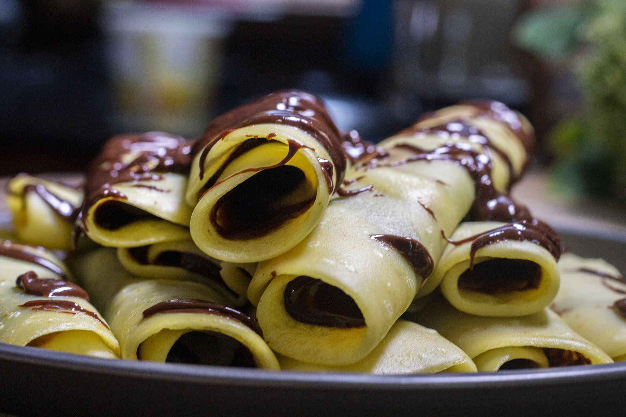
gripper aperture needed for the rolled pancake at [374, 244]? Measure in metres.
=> About 0.04 metres
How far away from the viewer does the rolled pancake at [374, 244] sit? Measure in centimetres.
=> About 27 centimetres
